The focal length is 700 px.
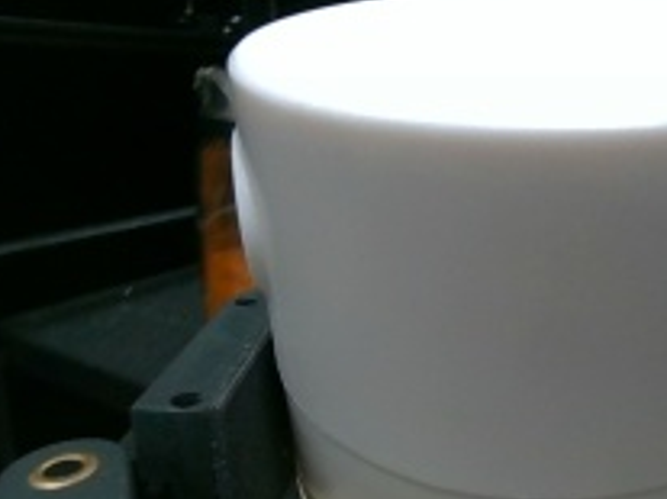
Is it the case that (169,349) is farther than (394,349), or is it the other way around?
(169,349)

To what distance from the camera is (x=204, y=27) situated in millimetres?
1400

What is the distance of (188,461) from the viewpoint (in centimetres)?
7.1

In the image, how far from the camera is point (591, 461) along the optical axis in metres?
0.06

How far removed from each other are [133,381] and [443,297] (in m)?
0.22

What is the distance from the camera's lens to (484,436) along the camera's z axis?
58mm

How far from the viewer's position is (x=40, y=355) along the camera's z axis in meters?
0.28

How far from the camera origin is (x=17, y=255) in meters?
0.30

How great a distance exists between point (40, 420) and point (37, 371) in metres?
0.03

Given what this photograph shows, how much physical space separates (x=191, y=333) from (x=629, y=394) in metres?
0.26

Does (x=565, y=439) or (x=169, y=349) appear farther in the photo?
(x=169, y=349)

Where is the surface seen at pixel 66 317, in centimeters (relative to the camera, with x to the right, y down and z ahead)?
(-11.0, 2.9, 31.3)

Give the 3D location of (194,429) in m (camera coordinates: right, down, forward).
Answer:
(-0.013, 0.018, 0.070)

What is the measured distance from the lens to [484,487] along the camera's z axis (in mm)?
60

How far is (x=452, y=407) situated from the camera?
0.06 m

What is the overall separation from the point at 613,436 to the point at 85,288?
1.000ft

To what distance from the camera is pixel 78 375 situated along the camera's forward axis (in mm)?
271

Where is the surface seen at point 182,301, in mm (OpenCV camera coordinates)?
(-67, 24, 334)
